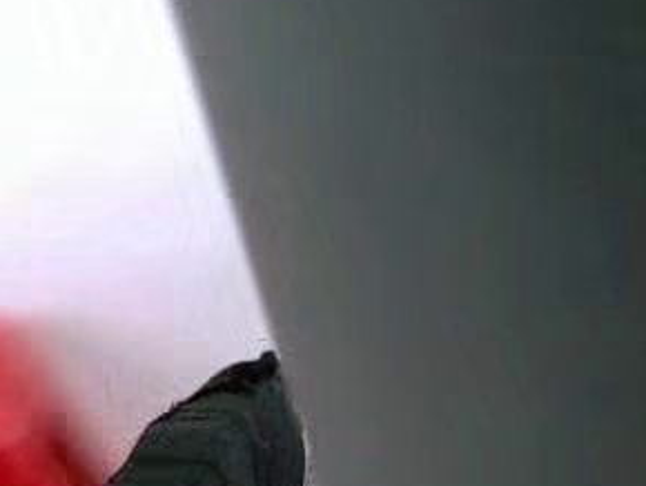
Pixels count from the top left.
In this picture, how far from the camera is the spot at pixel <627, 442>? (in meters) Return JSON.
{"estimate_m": 0.048}

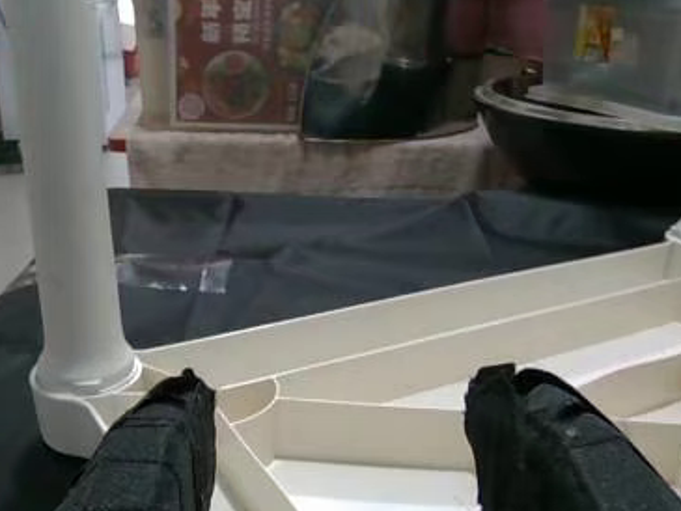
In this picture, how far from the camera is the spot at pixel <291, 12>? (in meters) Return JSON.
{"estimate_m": 1.041}

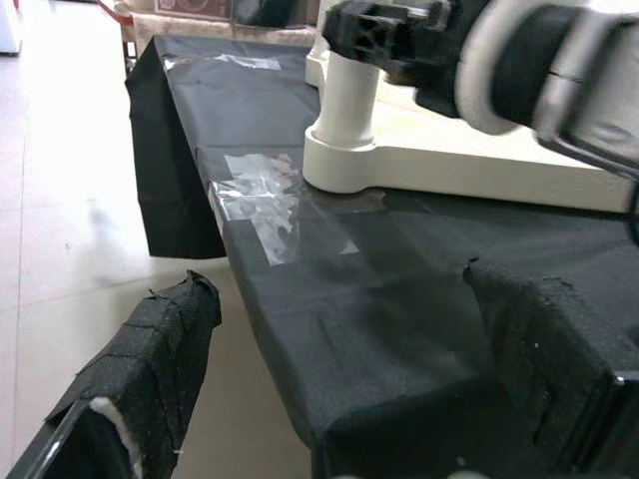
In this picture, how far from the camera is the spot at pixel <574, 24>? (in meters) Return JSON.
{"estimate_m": 0.135}

